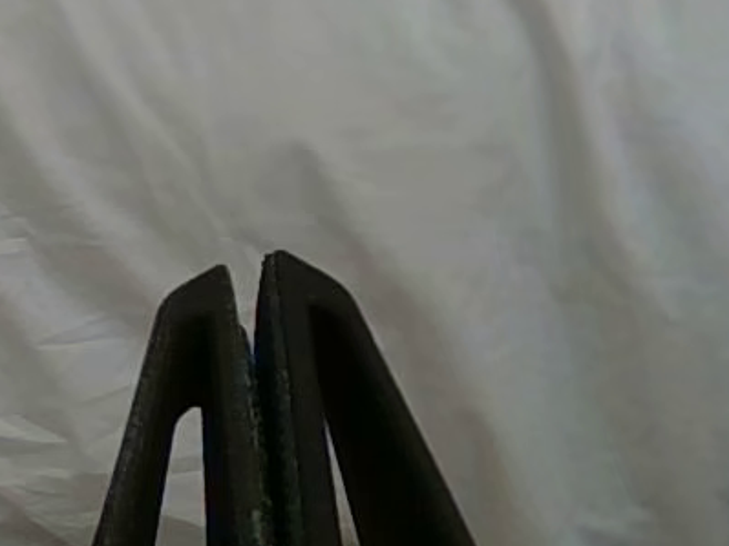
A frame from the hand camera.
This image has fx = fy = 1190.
| measured depth of the spot at (41, 393) (cm) | 54.7 |
| the spot at (512, 311) observed depth (cm) | 52.0 |
| distance from camera to the spot at (530, 223) (cm) | 51.1 |
| distance from camera to the spot at (464, 411) (cm) | 52.9 |
| 3D distance between the spot at (464, 411) and the spot at (530, 223) (cm) | 8.5 |
| the spot at (432, 31) depth estimate (cm) | 50.2 |
